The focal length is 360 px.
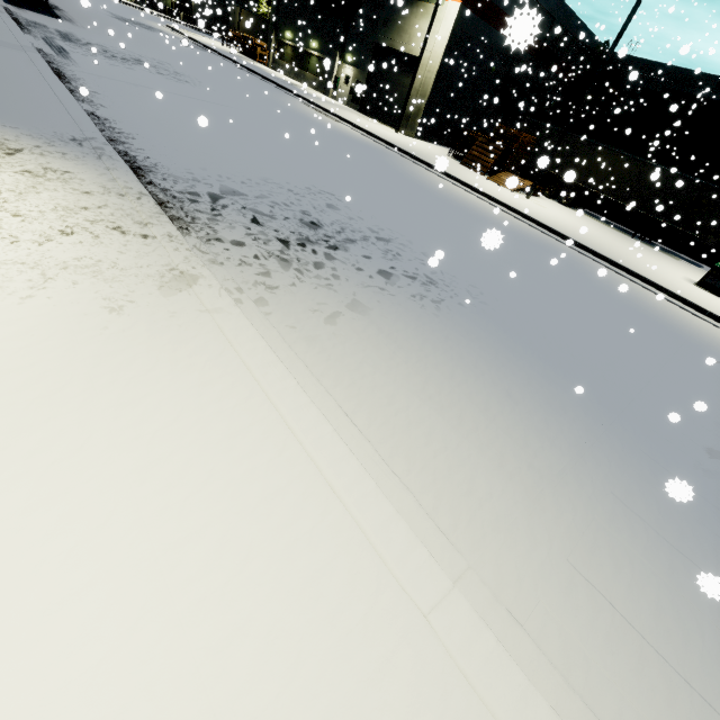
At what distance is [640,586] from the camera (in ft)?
11.2

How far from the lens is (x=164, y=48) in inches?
945

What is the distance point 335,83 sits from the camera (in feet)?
102

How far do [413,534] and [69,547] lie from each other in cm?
224

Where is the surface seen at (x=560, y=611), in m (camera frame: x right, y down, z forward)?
(1.68, 2.10, 3.00)

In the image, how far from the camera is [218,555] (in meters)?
2.32

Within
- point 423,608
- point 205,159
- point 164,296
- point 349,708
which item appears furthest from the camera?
point 205,159

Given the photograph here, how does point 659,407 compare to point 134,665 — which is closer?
point 134,665

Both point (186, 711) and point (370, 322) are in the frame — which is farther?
point (370, 322)

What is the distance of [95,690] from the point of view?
1.73 m

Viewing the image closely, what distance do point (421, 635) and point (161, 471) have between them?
2089mm

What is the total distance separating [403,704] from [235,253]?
5837mm

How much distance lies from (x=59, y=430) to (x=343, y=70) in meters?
37.3

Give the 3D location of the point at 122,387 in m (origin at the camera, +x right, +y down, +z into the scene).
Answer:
(-2.01, 0.23, 3.04)

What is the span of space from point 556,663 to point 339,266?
6019 mm

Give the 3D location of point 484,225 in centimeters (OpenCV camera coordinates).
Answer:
(451, -488, 1306)

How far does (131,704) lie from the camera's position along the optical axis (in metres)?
1.73

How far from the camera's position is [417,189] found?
1430cm

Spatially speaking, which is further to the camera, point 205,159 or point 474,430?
point 205,159

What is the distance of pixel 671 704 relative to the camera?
271 cm

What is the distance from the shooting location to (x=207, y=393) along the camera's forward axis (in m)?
3.27

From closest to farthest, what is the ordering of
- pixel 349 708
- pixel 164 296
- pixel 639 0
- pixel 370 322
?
pixel 349 708 < pixel 164 296 < pixel 370 322 < pixel 639 0

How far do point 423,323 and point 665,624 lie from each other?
445 cm
